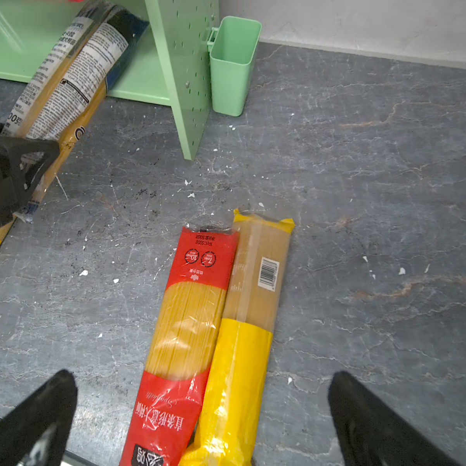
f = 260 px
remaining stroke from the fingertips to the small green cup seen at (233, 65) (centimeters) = 37.1
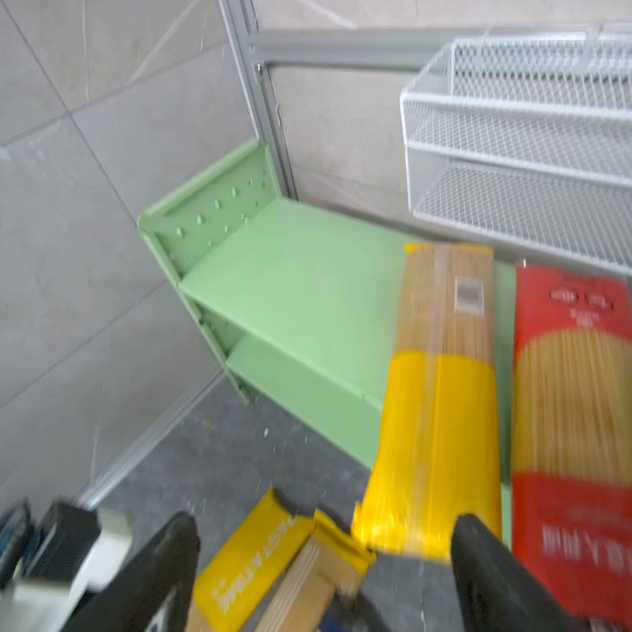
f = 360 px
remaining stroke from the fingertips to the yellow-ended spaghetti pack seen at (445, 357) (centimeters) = 17.6
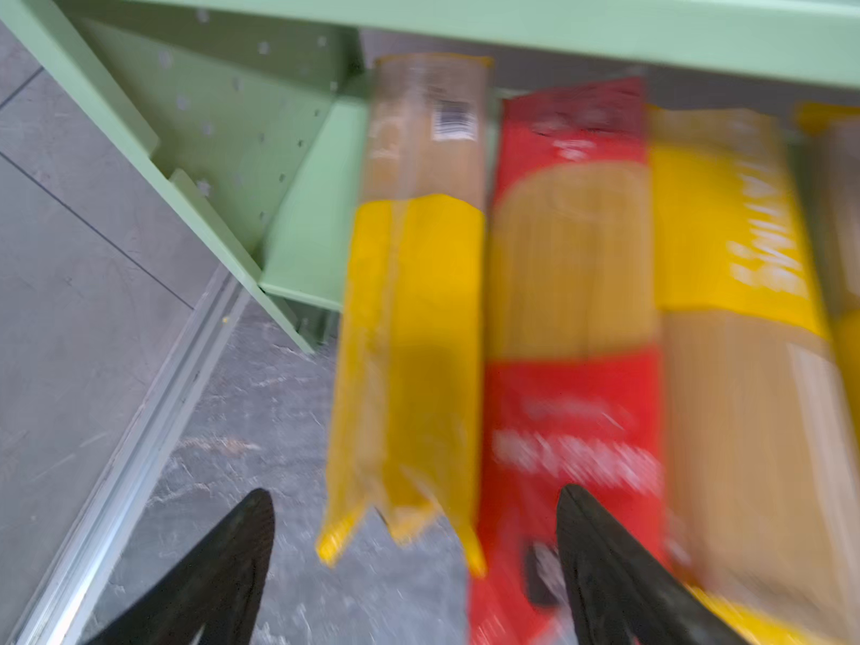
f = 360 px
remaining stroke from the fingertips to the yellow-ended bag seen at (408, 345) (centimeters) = 7.1
